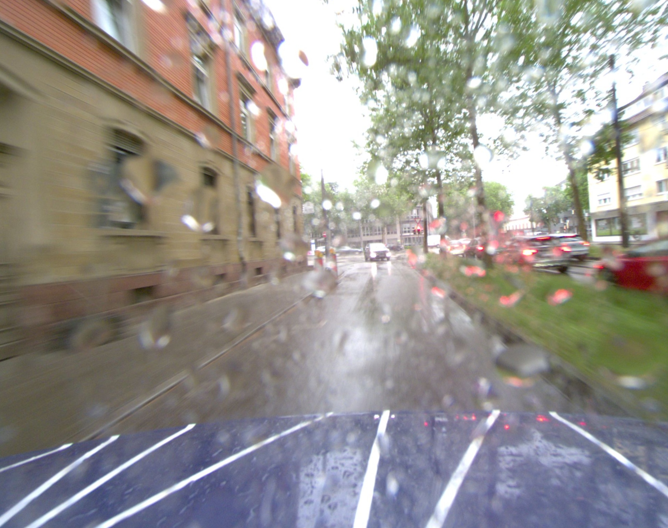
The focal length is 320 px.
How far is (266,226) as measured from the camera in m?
14.7

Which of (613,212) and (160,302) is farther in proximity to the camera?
(613,212)

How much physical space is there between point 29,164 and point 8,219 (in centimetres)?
84

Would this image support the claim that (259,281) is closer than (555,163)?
Yes

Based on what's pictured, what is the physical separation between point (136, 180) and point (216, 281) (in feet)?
12.3

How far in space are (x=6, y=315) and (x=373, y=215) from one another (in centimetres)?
7402

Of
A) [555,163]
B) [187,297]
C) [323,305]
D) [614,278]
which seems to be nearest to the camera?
[614,278]

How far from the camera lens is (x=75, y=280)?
6.09 m

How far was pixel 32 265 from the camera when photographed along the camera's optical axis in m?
5.49

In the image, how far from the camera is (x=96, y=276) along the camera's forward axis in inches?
241

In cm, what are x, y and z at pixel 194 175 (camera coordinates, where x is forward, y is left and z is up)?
(957, 370, 244)

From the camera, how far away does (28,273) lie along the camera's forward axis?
5.45 m

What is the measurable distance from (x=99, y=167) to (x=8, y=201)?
1537mm

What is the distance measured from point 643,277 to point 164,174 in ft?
35.0

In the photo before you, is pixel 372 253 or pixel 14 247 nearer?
pixel 14 247

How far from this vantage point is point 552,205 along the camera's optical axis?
69.5 m

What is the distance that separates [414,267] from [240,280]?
12075 mm

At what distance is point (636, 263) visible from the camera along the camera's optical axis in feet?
18.8

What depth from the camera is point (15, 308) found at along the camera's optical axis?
17.9 feet

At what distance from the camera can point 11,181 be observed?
5403 millimetres

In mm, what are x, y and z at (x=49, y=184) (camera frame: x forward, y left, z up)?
(5778, 4299, 1250)

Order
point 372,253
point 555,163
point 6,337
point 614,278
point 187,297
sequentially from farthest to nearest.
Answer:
1. point 372,253
2. point 555,163
3. point 187,297
4. point 614,278
5. point 6,337

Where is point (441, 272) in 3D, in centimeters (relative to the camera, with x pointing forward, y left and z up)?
(1257, -437, -34)
